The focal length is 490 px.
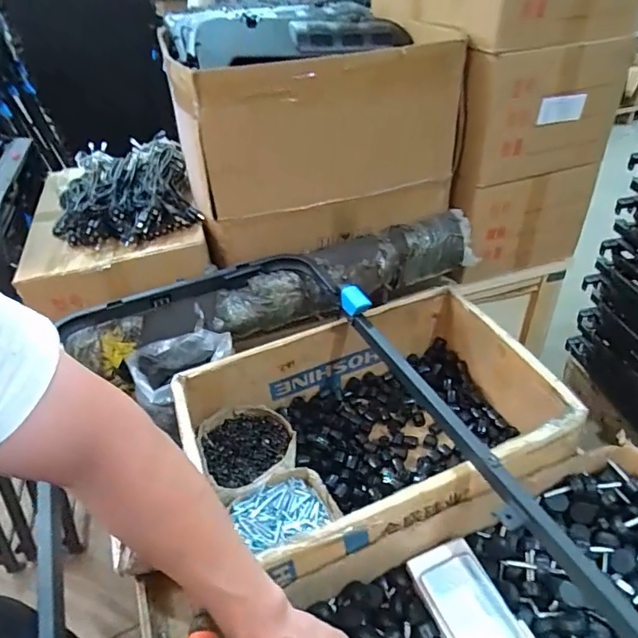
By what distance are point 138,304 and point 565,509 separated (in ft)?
2.493

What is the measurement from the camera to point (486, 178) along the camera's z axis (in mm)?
1071

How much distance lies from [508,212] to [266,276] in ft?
1.982

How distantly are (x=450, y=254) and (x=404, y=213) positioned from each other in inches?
5.31

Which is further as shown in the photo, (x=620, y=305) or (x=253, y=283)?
(x=620, y=305)

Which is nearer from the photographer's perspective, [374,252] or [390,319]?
[390,319]

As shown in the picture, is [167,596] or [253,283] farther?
[253,283]

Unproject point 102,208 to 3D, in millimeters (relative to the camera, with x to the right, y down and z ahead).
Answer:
(-438, -224, 1007)

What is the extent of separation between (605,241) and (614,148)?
0.271 m

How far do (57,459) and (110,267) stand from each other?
23.93 inches

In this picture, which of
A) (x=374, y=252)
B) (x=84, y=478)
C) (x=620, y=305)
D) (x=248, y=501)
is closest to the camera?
(x=84, y=478)

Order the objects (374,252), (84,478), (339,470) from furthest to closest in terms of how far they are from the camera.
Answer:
(374,252)
(339,470)
(84,478)

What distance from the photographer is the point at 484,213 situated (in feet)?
3.692

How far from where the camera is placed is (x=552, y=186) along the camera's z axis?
3.717ft

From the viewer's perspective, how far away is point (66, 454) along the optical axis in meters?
0.381

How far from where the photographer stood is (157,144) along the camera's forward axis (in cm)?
130.1

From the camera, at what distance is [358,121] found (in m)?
0.939

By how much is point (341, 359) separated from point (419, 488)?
33.9 centimetres

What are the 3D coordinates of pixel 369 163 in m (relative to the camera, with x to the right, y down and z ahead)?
(0.104, -0.317, 1.009)

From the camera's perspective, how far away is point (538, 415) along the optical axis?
755 millimetres

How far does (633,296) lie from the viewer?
58.13 inches

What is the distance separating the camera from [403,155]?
975mm

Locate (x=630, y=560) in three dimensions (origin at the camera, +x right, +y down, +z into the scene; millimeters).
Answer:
(395, 307, 606)
